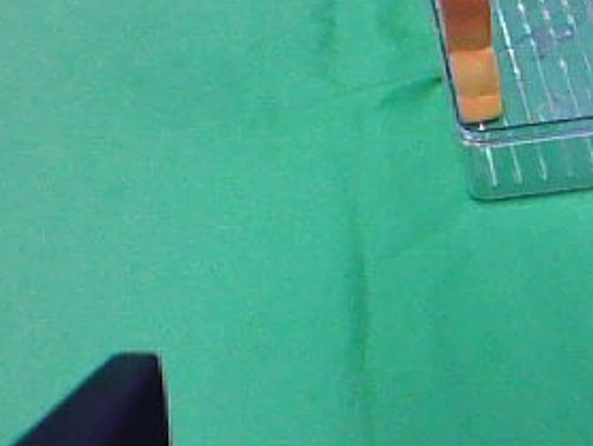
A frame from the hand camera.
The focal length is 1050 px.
**what is distance of point (x=483, y=304) to the camera
I need it in inches.**
About 16.2 inches.

**what is distance of point (x=500, y=293) to the camera
I need it in inches.**
About 16.2 inches.

**what is distance of point (x=271, y=5) to the camera
I need it in inches.**
About 20.9 inches.

**what is distance of point (x=239, y=353) to the camera
I need it in inches.**
About 16.3 inches.

**what is distance of point (x=148, y=16) to the camera
I need it in inches.**
About 21.2 inches.

